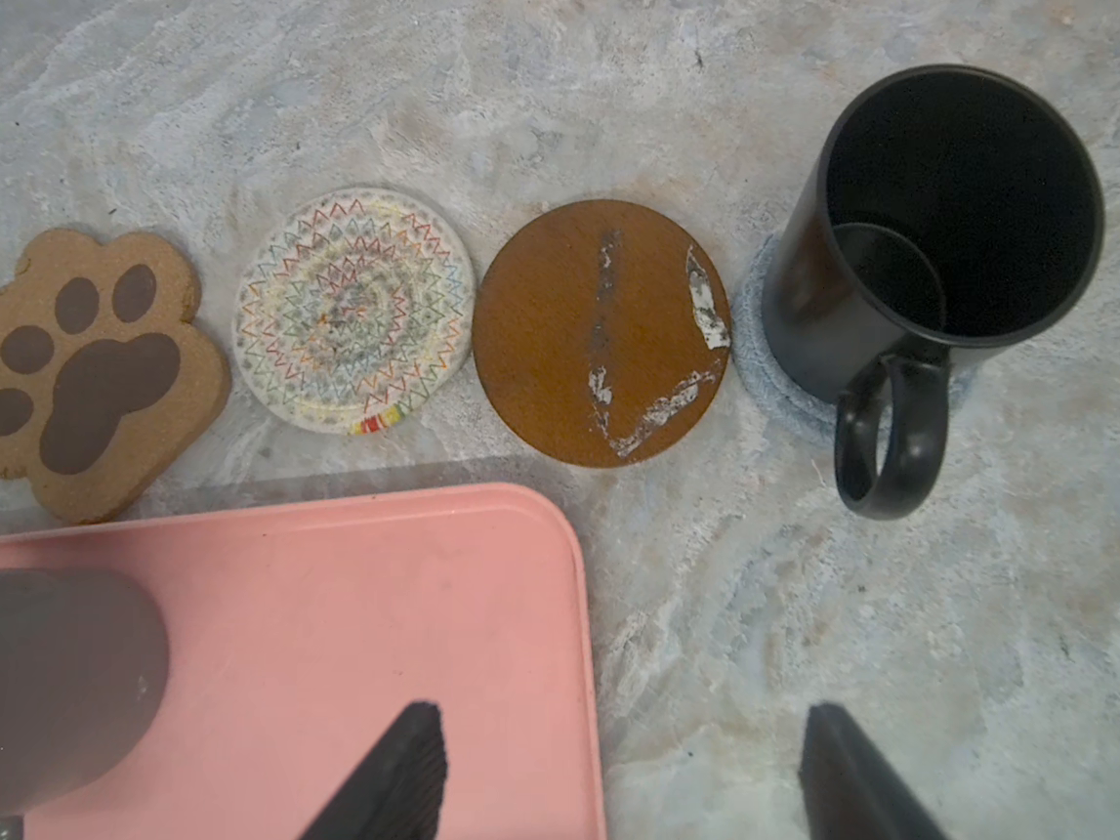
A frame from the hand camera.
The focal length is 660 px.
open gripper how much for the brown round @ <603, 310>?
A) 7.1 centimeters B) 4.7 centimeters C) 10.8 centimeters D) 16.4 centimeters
C
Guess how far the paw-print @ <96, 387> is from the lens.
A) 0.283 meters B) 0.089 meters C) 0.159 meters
A
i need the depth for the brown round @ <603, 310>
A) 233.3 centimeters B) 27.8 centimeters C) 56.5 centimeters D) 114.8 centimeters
B
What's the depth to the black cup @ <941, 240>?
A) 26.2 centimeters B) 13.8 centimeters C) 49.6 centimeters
A
